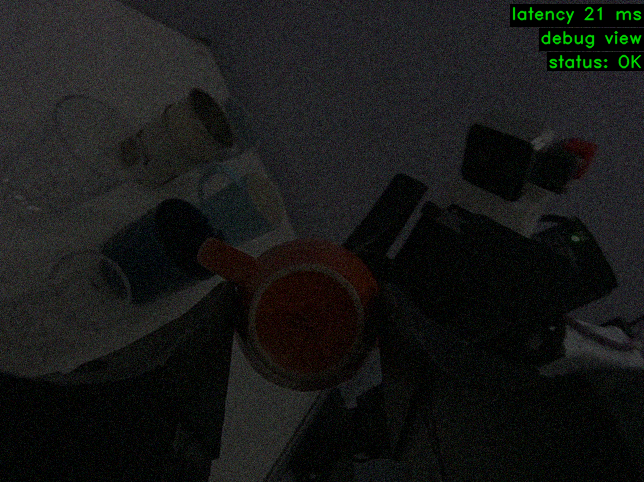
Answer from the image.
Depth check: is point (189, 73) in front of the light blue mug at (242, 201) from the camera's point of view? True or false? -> False
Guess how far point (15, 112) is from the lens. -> 37.2cm
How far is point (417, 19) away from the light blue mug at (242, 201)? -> 53.5cm
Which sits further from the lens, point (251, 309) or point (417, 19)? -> Point (417, 19)
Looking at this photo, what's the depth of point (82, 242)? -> 37.9cm
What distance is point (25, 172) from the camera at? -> 33.3cm
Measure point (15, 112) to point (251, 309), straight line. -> 39.3cm
